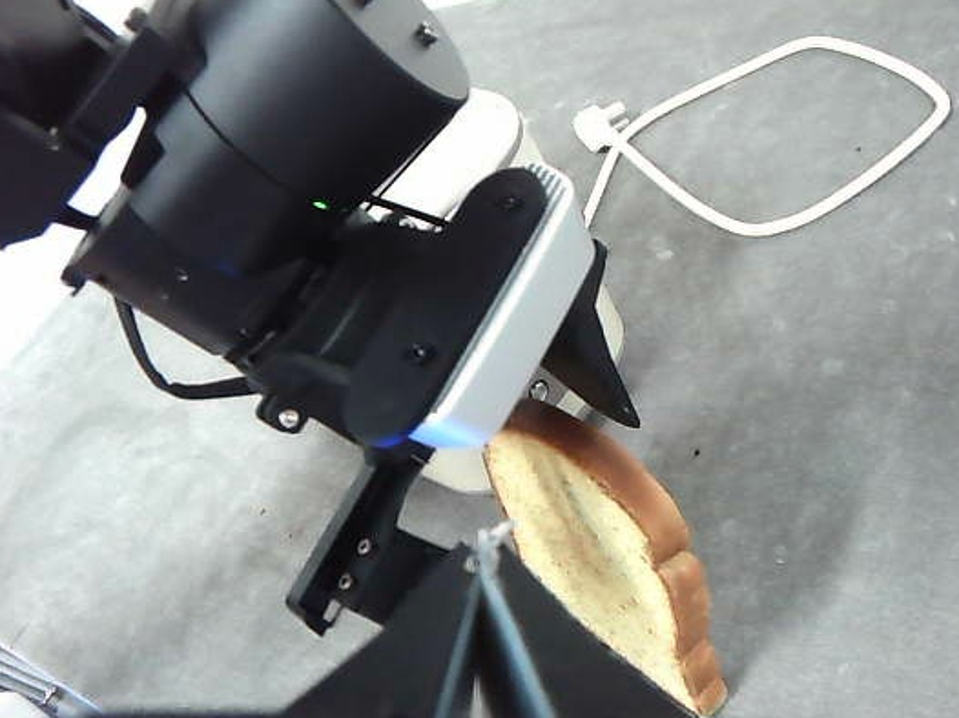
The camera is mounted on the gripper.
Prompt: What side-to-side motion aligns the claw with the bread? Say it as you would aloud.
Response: right: four centimetres

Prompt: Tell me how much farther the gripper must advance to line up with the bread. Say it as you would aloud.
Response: fifteen centimetres

